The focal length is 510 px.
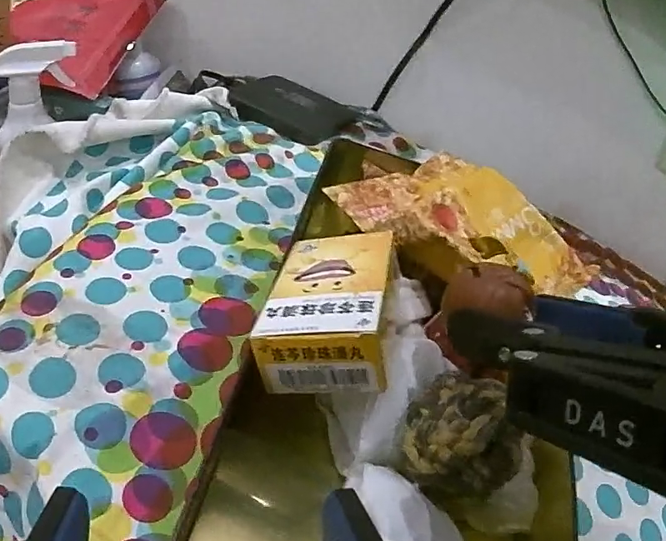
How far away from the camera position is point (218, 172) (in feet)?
1.329

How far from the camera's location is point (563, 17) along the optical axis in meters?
0.438

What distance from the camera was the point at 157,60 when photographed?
56.3cm

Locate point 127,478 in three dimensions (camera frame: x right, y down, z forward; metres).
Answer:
(-0.086, 0.089, 0.193)

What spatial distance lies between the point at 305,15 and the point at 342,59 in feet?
0.211

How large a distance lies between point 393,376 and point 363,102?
41.7 cm

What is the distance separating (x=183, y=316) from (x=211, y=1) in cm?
44.1

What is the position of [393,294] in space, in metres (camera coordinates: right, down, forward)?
(0.029, 0.011, 0.247)

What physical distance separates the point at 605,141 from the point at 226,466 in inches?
19.81

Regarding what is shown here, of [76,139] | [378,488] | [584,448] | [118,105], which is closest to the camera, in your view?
[584,448]

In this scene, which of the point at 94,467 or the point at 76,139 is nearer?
the point at 94,467

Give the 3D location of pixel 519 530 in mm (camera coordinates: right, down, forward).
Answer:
(96, 115, 210)

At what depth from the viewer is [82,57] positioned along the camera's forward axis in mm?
467

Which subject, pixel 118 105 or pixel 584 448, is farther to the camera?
pixel 118 105

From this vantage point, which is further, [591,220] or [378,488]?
[591,220]

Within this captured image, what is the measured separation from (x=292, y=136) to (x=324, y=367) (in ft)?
1.093

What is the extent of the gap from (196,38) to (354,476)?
1.818 feet

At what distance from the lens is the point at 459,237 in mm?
272

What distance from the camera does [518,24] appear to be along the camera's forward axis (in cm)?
46.0

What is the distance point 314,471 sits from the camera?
0.222 m

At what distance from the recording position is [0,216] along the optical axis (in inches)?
13.44

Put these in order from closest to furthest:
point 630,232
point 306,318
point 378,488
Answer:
point 378,488 → point 306,318 → point 630,232

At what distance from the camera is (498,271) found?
0.206 metres
